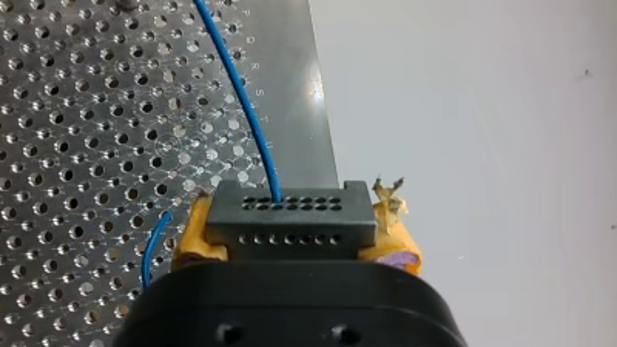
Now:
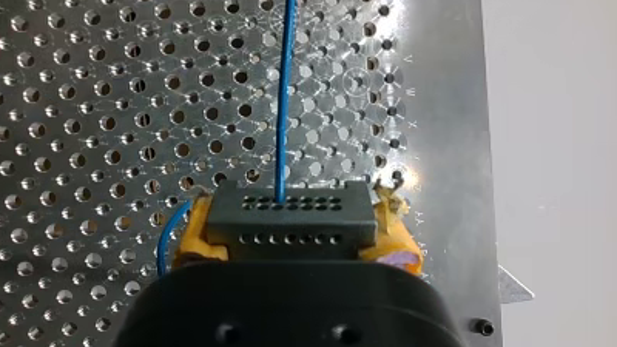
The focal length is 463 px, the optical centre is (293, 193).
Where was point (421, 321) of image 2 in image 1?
on the gripper
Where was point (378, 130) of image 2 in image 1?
hidden
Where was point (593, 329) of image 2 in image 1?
out of view
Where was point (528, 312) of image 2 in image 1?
out of view
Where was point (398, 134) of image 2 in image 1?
hidden
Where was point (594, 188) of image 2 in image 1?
[443, 262]
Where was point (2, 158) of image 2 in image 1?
out of view
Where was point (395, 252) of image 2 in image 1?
on the gripper
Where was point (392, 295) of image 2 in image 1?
on the gripper
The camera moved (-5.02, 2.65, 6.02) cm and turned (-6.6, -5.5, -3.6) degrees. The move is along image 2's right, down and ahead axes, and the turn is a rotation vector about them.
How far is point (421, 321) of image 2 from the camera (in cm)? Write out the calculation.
Match in image 1: it moves with the camera, so can't triangulate
Depth ≈ 8.0 cm
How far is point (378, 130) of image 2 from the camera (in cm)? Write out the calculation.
Match in image 1: hidden, so can't triangulate
Depth ≈ 30.3 cm
